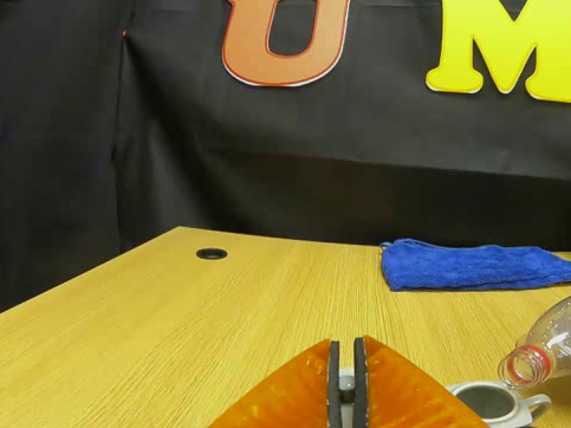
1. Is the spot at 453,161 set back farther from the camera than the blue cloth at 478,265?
Yes.
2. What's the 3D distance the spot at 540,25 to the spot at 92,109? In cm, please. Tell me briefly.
I'd say 93.7 cm.
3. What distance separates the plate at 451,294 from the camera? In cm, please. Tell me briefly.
The camera can't see the plate from here.
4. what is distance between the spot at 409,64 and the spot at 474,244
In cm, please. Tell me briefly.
Around 39.9 cm, point to point.
